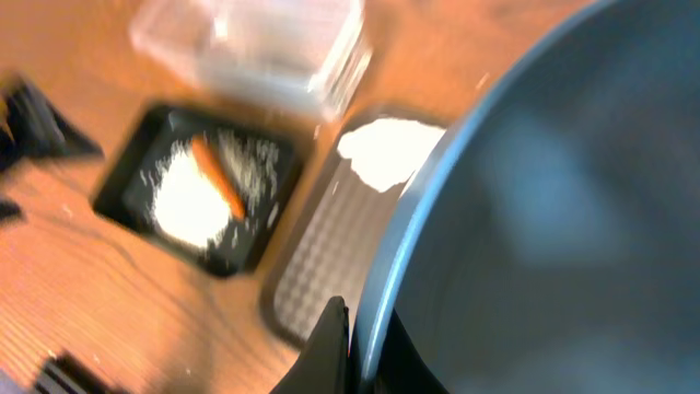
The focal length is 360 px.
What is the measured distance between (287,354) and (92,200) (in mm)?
344

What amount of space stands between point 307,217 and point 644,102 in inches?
14.19

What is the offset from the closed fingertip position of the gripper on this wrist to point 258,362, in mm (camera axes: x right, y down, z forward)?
(-99, 153, 303)

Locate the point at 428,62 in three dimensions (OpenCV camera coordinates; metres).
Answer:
(0.107, -0.175, 0.467)

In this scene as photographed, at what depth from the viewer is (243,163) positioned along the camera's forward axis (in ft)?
1.606

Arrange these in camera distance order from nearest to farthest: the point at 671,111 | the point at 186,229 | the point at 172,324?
the point at 671,111 < the point at 172,324 < the point at 186,229

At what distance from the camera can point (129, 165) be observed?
0.517 metres

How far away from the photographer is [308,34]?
1.605ft

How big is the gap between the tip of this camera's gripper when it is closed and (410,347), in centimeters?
3.3

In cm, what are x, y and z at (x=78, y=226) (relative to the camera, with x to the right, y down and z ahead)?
(-41.0, 4.6, 53.7)

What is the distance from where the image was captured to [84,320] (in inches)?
18.86

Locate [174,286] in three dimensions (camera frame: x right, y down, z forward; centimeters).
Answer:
(-22.4, 11.8, 45.9)

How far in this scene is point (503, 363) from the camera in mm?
110

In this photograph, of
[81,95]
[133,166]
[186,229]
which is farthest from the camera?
[81,95]

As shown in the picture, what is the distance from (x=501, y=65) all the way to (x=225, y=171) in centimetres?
38.6

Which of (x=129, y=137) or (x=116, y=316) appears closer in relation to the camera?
(x=116, y=316)

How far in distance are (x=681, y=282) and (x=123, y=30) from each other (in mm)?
845

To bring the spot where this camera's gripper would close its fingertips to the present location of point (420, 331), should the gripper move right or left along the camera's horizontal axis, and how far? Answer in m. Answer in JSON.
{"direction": "right", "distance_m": 0.023}

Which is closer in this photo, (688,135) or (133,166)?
(688,135)

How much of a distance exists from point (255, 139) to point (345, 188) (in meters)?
0.153

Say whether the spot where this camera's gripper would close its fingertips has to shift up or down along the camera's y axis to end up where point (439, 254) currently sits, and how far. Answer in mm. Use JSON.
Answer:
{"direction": "up", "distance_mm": 18}

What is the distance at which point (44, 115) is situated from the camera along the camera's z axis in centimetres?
26.0

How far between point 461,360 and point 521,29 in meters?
0.466

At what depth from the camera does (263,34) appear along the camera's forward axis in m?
0.549

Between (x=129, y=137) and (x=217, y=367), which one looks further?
(x=129, y=137)

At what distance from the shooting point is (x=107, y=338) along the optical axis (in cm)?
46.1

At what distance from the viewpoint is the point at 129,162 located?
0.516 meters
